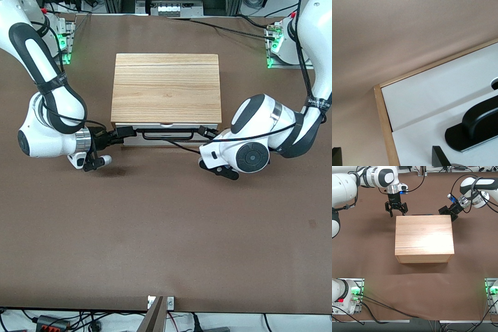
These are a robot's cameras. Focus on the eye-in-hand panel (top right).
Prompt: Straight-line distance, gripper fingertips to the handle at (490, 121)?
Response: Approximately 4.4 inches

